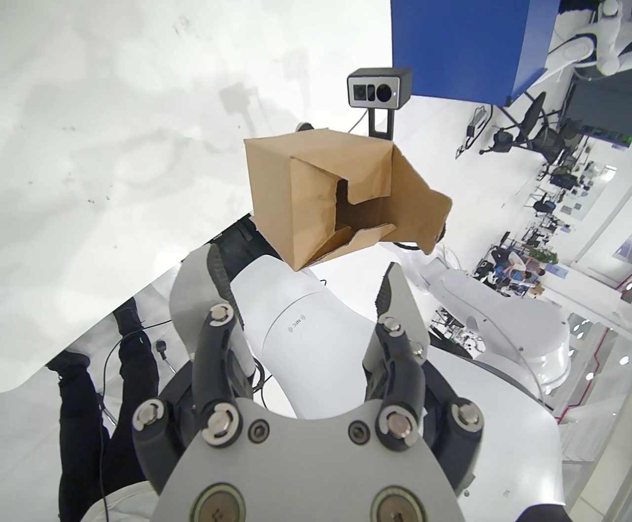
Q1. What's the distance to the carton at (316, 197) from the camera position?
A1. 175 mm

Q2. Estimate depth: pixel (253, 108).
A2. 382 mm

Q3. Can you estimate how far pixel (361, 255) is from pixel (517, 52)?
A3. 1875 mm

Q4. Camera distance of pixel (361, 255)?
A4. 2404 mm

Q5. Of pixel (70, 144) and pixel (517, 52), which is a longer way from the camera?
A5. pixel (517, 52)

